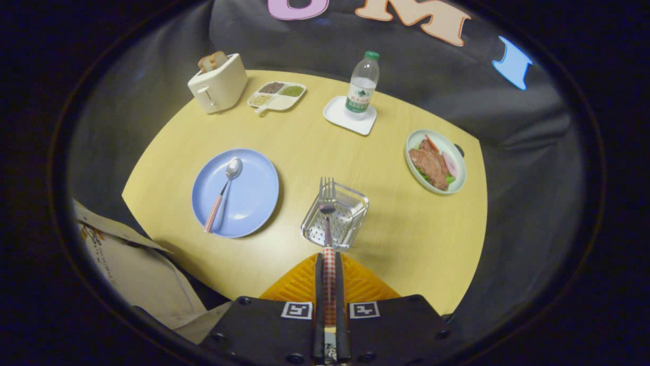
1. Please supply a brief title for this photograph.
Gripper at a Dining Table
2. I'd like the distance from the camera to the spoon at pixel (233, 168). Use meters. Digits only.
0.357
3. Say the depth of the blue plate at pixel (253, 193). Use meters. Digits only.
0.346
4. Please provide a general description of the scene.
A wide-angle view shows a light wooden table set with various dishes, a toaster, a bottle and some food. Dark fabric surrounds much of the table, and large colourful letters are visible in the background. Part of a robotic or hand-held gripper extends into the view from the bottom.
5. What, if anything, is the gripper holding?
The gripper is holding a fork with a patterned handle.
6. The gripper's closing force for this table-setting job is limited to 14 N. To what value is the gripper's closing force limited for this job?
14 N
